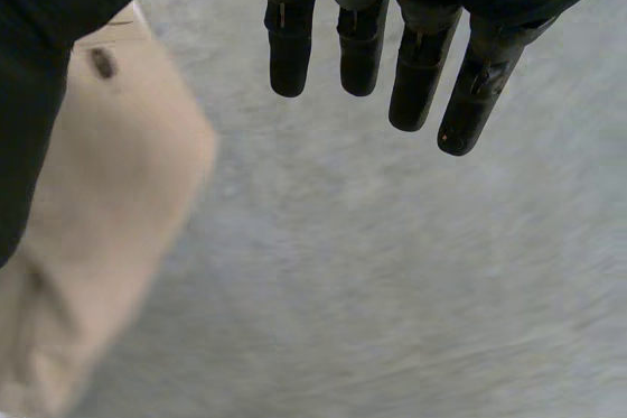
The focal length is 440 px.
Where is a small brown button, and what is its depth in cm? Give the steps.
Pixel: (103, 62)
Edges: (96, 48), (110, 77)
Span in pixels = sqrt((110 - 96)^2 + (77 - 48)^2) = 32 px
Real span ≈ 1.6 cm
Depth = focal length * real span / span in pixels = 440 * 1.6 / 32 = 22.0 cm
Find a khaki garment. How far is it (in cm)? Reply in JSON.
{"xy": [133, 144], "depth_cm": 22.2}
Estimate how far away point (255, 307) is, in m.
0.72
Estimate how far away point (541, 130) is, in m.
0.53
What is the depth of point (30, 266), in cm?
15.1
